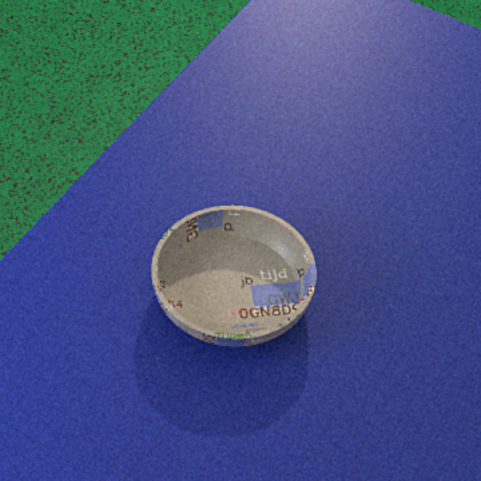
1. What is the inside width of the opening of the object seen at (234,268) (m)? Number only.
0.12
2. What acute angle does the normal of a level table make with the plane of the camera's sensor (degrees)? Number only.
52
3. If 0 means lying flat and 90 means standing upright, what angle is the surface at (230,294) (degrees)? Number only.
0
